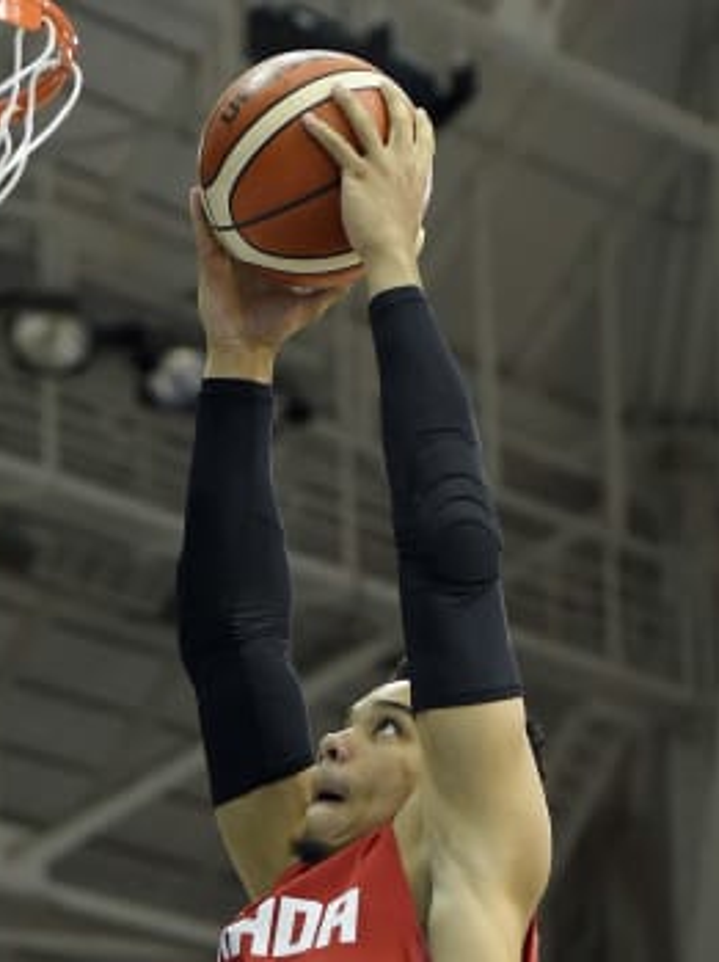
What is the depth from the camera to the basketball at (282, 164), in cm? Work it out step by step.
Opposite edges: (303, 49), (303, 287)
Physical span parallel to the image plane ≈ 32.4 cm
Span in the image = 287 − 49 = 238 px
Focal length ≈ 3830 px
Depth = focal length × physical span ÷ span in the image = 3830 × 32.4 ÷ 238 = 521.4 cm
